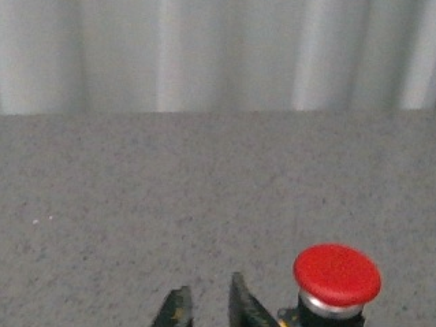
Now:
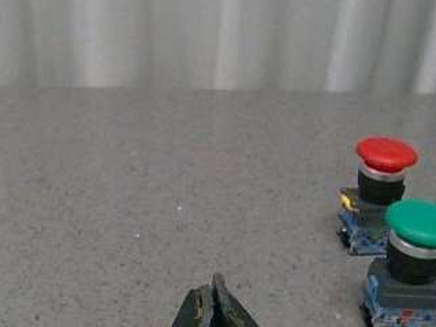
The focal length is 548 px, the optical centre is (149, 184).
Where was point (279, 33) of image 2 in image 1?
[234, 43]
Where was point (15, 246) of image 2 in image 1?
out of view
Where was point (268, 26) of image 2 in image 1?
[220, 36]
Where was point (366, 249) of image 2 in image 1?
out of view
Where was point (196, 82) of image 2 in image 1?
[137, 104]
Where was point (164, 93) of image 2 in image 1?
[98, 120]
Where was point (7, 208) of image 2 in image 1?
out of view
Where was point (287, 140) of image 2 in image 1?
[235, 189]
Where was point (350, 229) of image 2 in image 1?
out of view
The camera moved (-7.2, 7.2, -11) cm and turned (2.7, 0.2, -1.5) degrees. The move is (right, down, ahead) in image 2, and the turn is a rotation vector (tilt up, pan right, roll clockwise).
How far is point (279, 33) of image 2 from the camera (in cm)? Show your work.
In image 1: (234, 43)
Lens distortion: small
Without the rotation = (234, 43) rotated by (-2.7, -0.2, 1.5) degrees = (234, 73)
Disparity in x = 234 − 279 = -45 px
Pixels from centre = 234 − 149 = 85 px
Depth = (focal length × move right − pixels from centre × move ahead) ÷ disparity = (548 × (-7.2) − 85 × (-11)) ÷ (-45) = (-3945.6 − (-935)) ÷ (-45) = -3010.6 ÷ (-45) = 66.9 cm
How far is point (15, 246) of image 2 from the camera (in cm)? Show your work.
In image 1: out of view, so can't triangulate
Depth ≈ 38.5 cm
